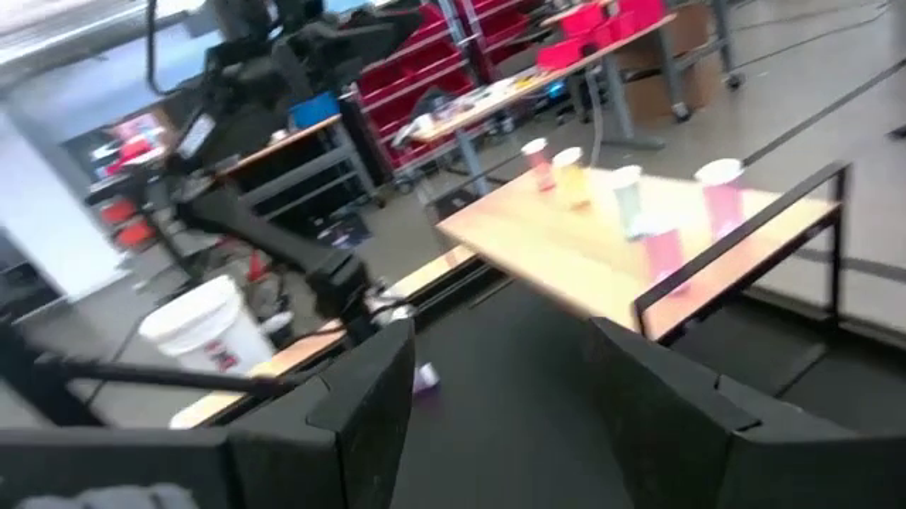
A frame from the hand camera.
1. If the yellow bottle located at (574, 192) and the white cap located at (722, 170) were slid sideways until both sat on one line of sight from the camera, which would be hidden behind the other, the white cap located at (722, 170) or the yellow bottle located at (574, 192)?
The yellow bottle
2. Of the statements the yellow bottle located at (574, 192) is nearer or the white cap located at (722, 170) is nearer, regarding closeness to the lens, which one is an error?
The yellow bottle is nearer
